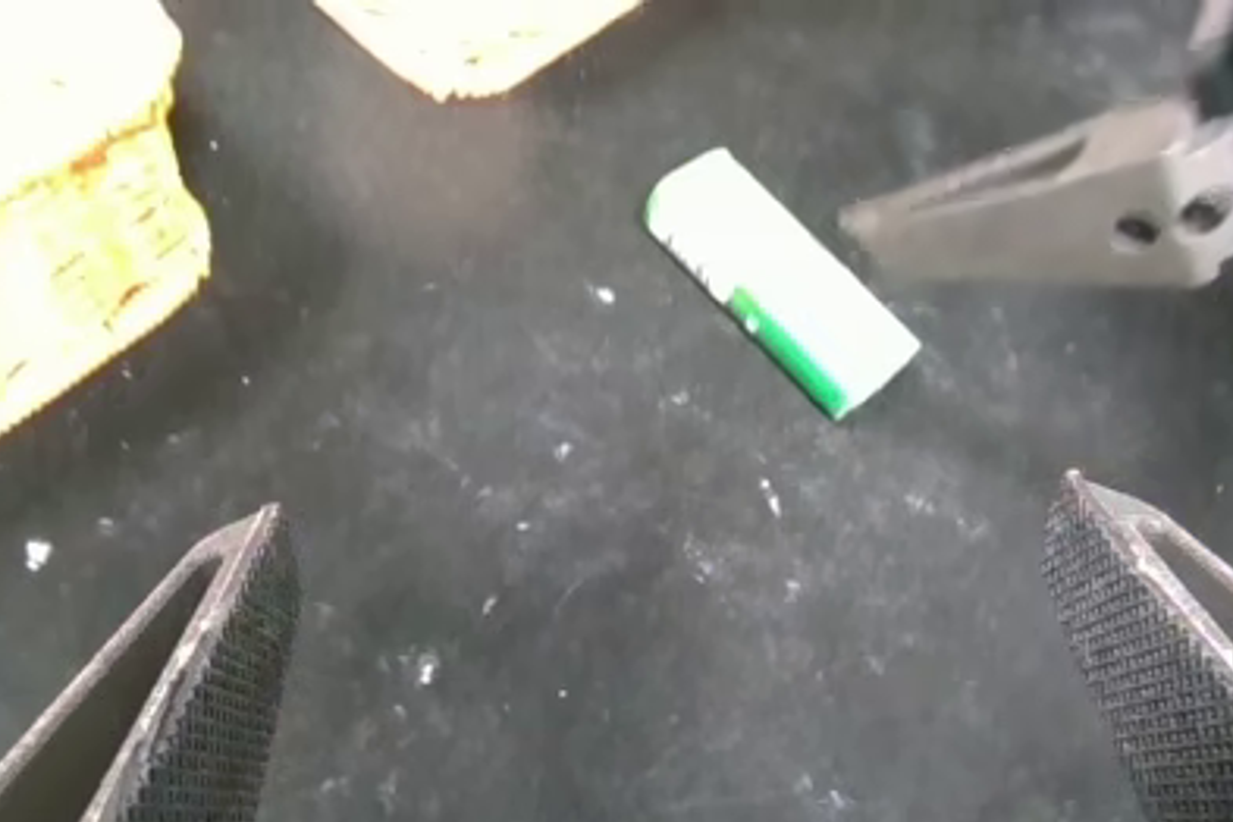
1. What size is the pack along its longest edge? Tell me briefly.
The object referred to as the pack is roughly 85 mm long.
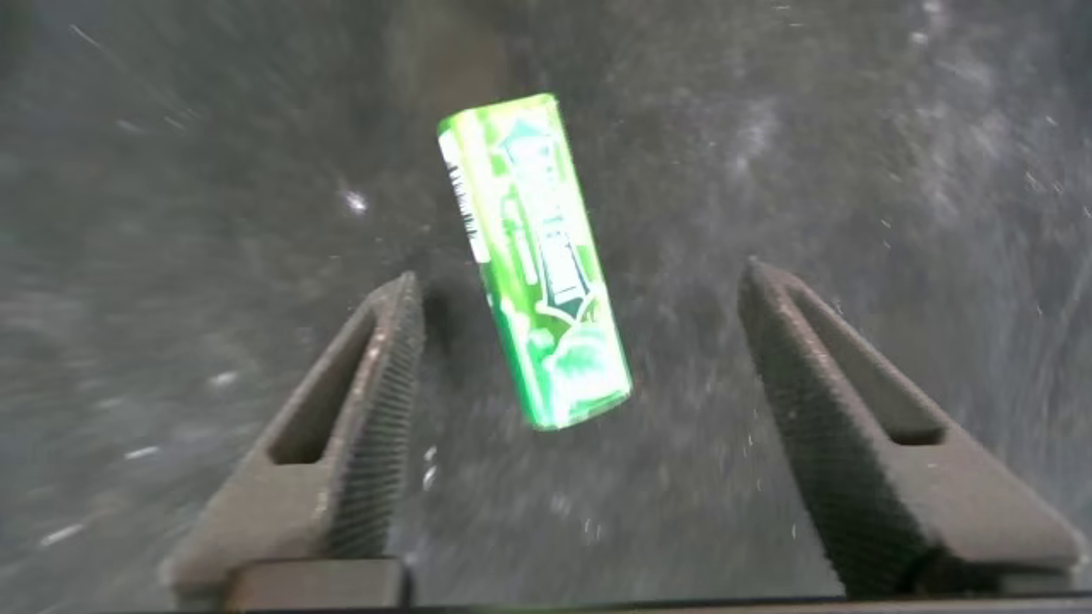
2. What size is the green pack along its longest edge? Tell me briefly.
The object referred to as the green pack is roughly 83 mm long.
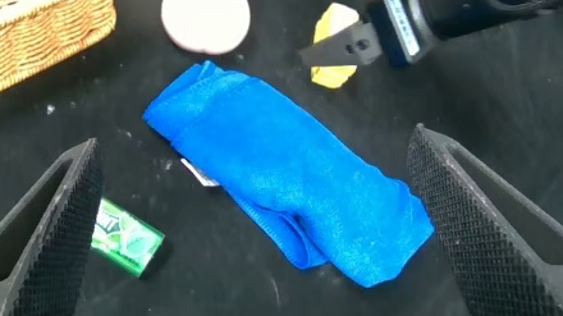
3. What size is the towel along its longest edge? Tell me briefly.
The object referred to as the towel is roughly 198 mm long.
